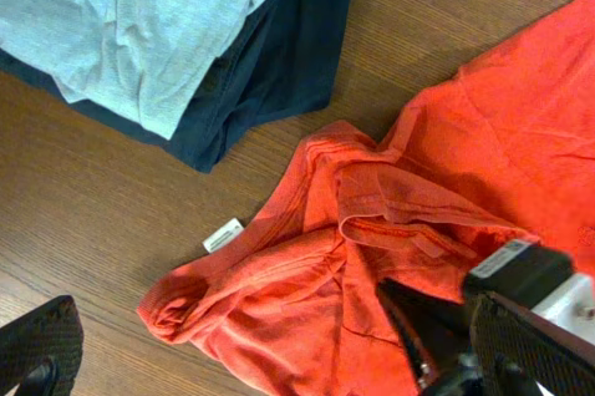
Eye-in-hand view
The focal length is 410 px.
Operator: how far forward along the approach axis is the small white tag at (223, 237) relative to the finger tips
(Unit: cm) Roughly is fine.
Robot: 19cm.
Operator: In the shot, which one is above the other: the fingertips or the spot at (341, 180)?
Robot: The spot at (341, 180).
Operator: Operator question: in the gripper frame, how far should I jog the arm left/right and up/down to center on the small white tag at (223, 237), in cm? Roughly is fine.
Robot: 4cm to the left, 11cm down.
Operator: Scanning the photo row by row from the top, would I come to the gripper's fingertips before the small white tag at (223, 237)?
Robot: No.
